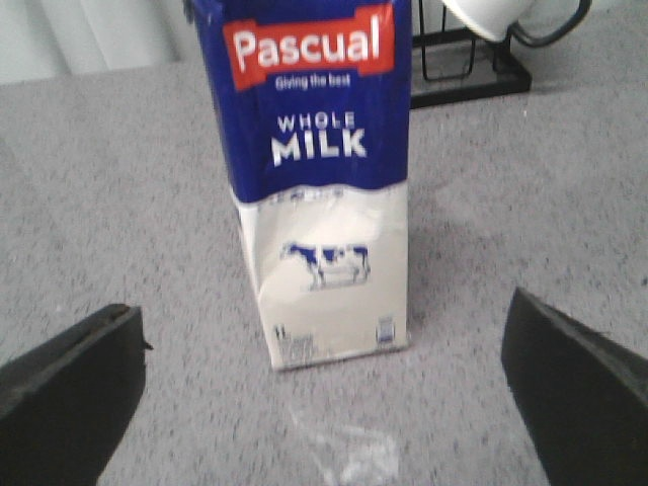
### If you measured from the camera, would the point at (x=492, y=39) or the milk at (x=319, y=181) be closer?
milk at (x=319, y=181)

### Is distance camera to the point at (x=129, y=432) smaller than 50 centimetres?
Yes

### Does the gap between the lens and the point at (x=222, y=265) exceed 20 centimetres?
Yes

